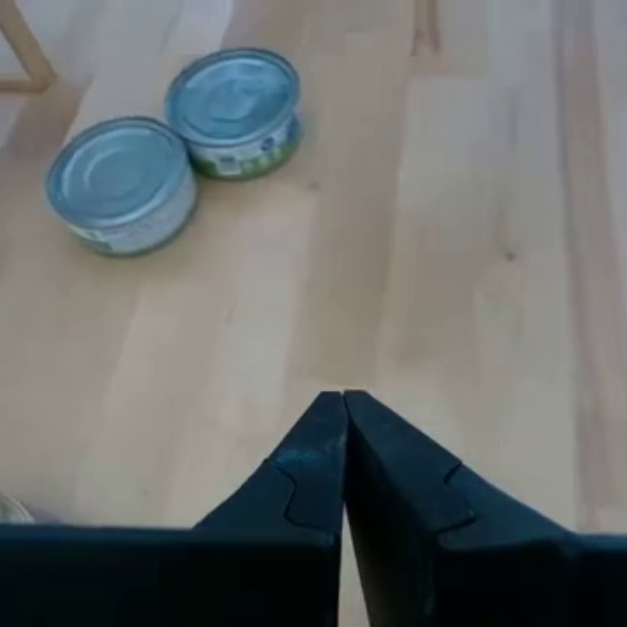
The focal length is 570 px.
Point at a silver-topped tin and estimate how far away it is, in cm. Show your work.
Position in the image: (231, 102)
Opposite edges: (166, 116), (294, 112)
Apparent size = √((294 − 166)² + (116 − 112)²) = 128 px
Actual size ≈ 7.9 cm
Distance = focal length × actual size / apparent size = 570 × 7.9 / 128 = 35.2 cm
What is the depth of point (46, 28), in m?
0.46
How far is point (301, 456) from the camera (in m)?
0.07
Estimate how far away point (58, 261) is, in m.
0.35
